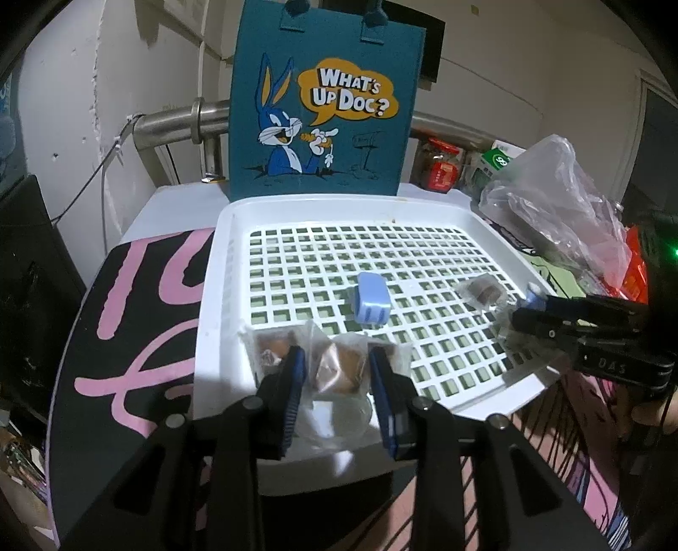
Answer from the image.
Is the distance from the camera to pixel column 468, row 424 smaller than the distance from the camera to pixel column 479, row 165?
a: Yes
b: No
a
which is deeper pixel column 270, row 263 or pixel column 439, row 368
a: pixel column 439, row 368
b: pixel column 270, row 263
b
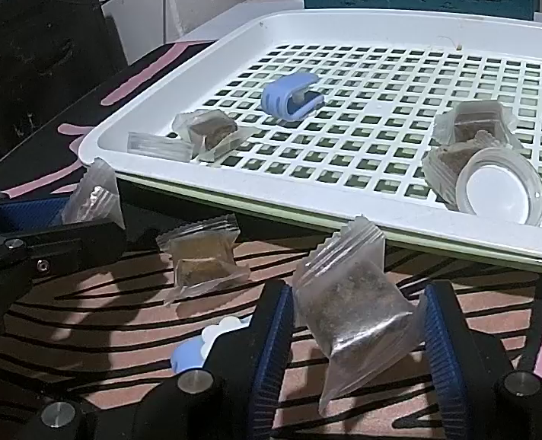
Is the distance from the camera to pixel column 117, row 61 smaller than the distance from the camera to pixel column 119, row 271?
a: Yes
b: No
b
which is deeper pixel column 126, row 8 or pixel column 199, row 192
a: pixel column 126, row 8
b: pixel column 199, row 192
a
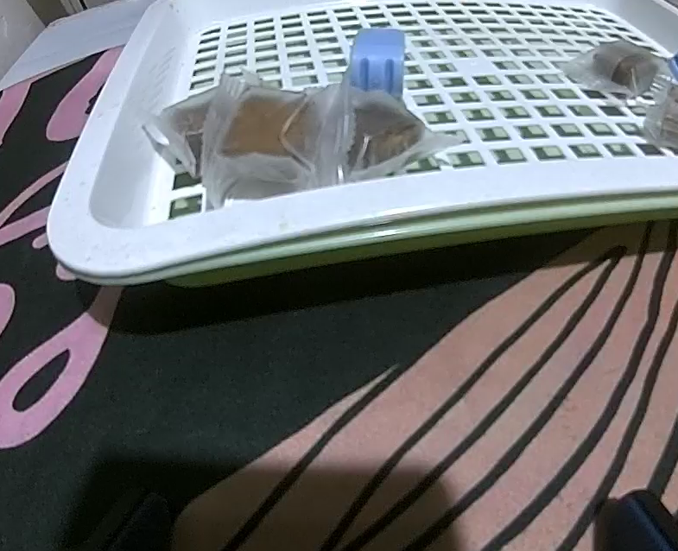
Is the distance from the camera to pixel column 311, row 321 smaller than the distance from the camera to pixel column 603, row 72?
a: No
b: Yes
b
which is deeper pixel column 272, row 518 or pixel column 627, row 230
a: pixel column 627, row 230
b: pixel column 272, row 518
a
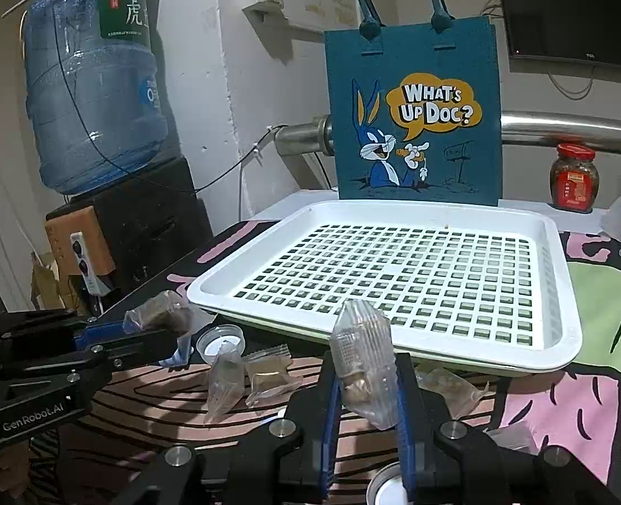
Is the distance from the camera to pixel column 333, row 357 smaller than the distance from the camera to pixel column 76, row 180?
a: Yes
b: No
a
which is deeper pixel column 315, row 208 or pixel column 353, row 503
a: pixel column 315, row 208
b: pixel column 353, row 503
a
